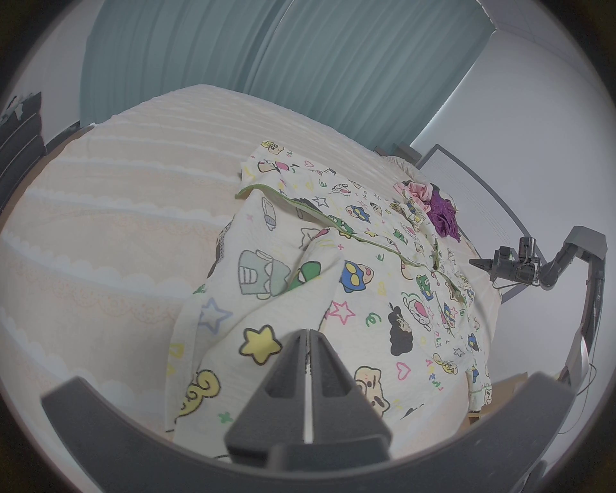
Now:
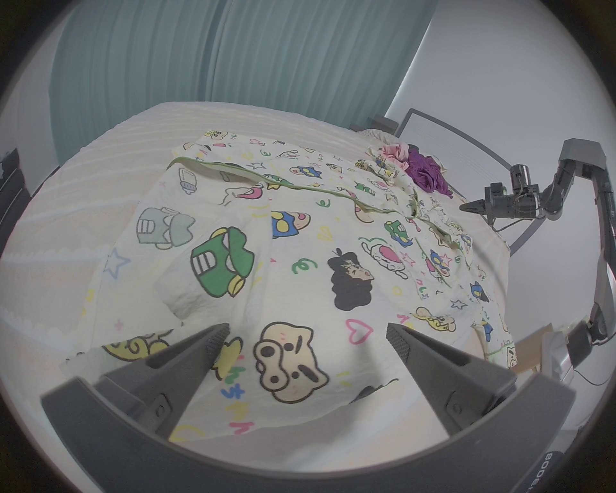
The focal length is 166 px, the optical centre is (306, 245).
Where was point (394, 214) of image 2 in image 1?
[423, 268]
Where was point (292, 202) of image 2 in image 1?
[359, 255]
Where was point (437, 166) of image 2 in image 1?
[453, 209]
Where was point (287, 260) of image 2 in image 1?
[362, 314]
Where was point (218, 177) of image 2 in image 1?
[294, 212]
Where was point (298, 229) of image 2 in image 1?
[365, 284]
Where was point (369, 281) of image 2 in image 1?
[410, 333]
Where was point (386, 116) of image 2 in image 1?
[411, 145]
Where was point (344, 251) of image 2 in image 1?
[393, 306]
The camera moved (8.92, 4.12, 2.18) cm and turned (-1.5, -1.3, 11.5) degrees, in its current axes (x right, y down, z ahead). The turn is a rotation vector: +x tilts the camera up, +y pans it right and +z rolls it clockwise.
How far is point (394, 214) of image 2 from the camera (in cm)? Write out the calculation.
Match in image 1: (423, 268)
Lens distortion: too large to triangulate
Depth by eye: about 24.9 cm
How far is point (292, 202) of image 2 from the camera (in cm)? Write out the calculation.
Match in image 1: (359, 255)
Lens distortion: small
Without the rotation = (359, 255) rotated by (1.5, 1.3, -11.5) degrees = (364, 240)
Parallax in x = 364 - 292 = 72 px
Pixels from centre = 364 - 306 = 58 px
Depth = (focal length * move right - pixels from centre * move ahead) / parallax = (166 * 8.92 - 58 * 2.18) / 72 = (1480.72 - 126.44) / 72 = 1354.28 / 72 = 18.8 cm
